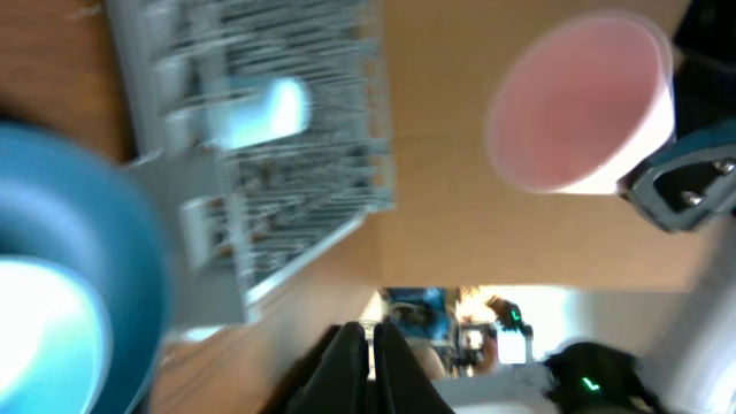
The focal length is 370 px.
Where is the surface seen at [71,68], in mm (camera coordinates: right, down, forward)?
(-221, -103, 273)

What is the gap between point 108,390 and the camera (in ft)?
0.86

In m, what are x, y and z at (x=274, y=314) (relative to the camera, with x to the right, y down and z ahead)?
(-0.134, 0.149, 0.517)

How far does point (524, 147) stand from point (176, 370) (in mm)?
363

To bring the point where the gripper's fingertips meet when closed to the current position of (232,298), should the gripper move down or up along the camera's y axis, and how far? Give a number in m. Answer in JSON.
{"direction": "down", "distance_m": 0.043}

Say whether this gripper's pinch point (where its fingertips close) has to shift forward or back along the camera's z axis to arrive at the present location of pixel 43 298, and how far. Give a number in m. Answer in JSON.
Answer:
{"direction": "forward", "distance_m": 0.113}

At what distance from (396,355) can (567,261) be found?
3.197 ft

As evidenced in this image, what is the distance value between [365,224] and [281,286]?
1.297ft

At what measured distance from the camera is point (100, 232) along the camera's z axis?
0.27 m

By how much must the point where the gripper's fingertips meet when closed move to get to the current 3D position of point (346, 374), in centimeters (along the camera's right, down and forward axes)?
(-0.3, -0.4, -2.9)

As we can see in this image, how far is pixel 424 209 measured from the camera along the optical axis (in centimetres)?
97.1

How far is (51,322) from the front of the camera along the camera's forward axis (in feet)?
0.71

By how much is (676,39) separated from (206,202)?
0.34 m

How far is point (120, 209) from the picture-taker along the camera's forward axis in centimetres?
26.3

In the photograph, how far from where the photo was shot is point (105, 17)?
0.30m

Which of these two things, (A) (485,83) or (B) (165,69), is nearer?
(B) (165,69)

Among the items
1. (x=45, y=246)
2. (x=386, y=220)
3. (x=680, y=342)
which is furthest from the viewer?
(x=386, y=220)

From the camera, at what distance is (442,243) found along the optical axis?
3.235 feet

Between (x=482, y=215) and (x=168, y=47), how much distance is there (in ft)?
2.64

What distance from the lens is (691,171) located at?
19.1 cm

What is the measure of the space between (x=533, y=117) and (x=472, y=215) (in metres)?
0.76

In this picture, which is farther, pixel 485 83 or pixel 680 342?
pixel 485 83

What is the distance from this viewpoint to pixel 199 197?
0.977 feet

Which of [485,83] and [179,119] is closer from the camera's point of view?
[179,119]

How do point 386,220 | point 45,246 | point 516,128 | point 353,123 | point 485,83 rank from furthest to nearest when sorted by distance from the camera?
point 386,220
point 485,83
point 353,123
point 45,246
point 516,128

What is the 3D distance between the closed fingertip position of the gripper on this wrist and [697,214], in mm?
205

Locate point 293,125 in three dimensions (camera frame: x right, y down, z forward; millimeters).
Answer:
(-77, -81, 374)
